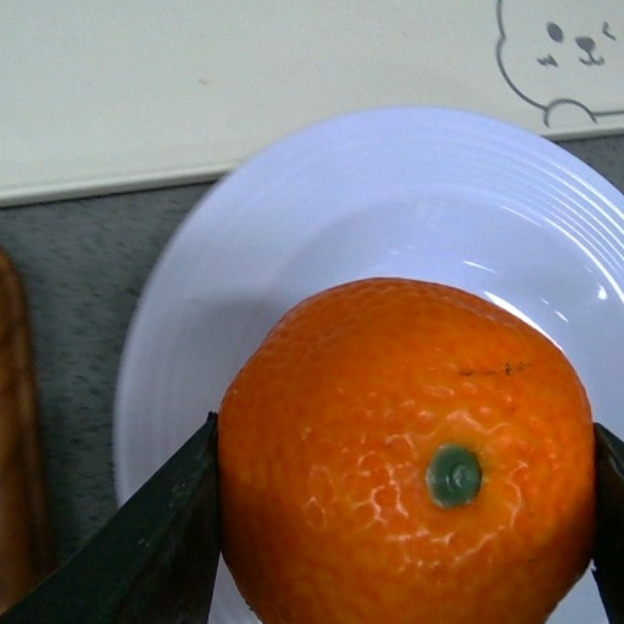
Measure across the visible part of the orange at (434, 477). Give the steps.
Real size ≈ 5.7 cm
Edges: (220, 477), (593, 477)
Apparent size = 593 - 220 = 373 px
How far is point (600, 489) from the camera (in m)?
0.089
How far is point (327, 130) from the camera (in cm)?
18.2
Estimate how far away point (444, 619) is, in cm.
7.7
